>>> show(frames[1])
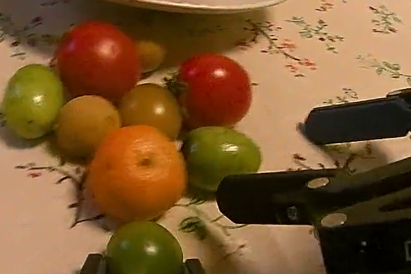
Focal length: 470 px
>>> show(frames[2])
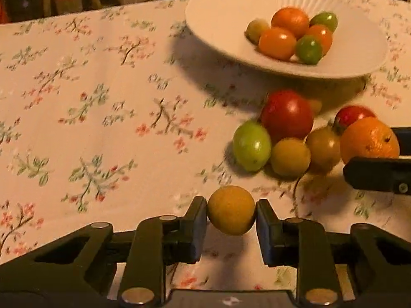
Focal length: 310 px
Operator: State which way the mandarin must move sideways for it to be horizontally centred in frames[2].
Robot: left
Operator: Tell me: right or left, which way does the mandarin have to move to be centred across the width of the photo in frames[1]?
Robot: right
